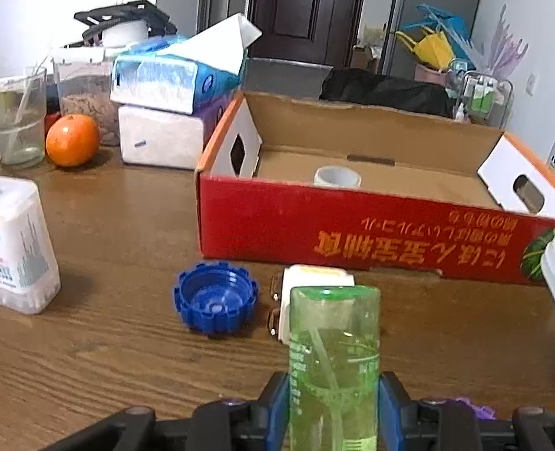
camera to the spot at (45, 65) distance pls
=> 452 mm
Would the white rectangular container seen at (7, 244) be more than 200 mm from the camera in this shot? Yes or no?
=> yes
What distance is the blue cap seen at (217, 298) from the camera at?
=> 288 mm
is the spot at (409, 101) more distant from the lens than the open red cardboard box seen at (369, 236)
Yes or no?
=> yes
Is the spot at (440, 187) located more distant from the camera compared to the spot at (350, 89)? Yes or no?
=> no
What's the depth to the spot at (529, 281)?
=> 331 mm
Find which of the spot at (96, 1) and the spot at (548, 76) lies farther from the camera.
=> the spot at (96, 1)
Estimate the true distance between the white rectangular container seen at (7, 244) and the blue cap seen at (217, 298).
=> 144 mm
